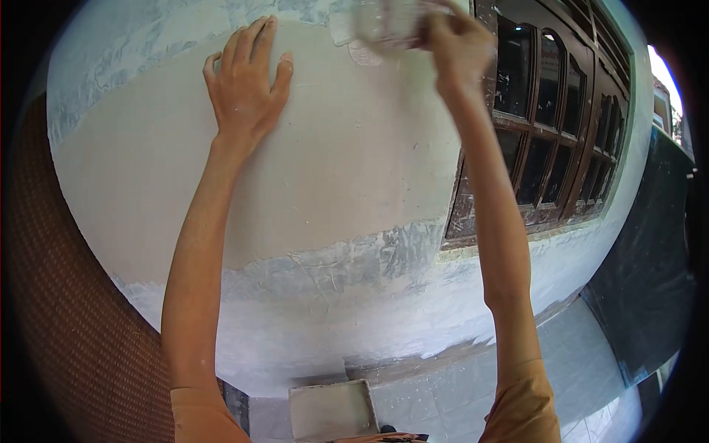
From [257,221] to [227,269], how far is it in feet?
0.47

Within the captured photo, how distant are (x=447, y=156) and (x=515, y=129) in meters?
0.20

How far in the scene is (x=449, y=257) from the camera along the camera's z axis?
0.49m

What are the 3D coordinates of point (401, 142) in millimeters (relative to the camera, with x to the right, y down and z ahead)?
(69, -122, 306)

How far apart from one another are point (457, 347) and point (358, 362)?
0.53m

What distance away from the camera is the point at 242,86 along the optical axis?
18.4 centimetres

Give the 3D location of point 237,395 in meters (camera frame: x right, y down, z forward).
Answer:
(-0.815, 1.179, 1.098)

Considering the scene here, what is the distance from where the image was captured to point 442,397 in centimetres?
104.9

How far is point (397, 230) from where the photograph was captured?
0.40 meters

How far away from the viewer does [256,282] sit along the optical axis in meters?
0.43

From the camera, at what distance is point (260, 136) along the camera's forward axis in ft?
0.74

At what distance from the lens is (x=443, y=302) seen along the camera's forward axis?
596mm

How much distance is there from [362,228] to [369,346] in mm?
544

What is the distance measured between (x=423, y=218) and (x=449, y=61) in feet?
0.93

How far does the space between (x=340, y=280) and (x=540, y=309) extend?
1.33 meters

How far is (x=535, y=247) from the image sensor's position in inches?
20.67

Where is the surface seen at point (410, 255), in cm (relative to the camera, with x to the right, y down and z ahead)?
(11.3, 5.6, 44.3)

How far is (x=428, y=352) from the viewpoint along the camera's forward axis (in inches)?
34.57
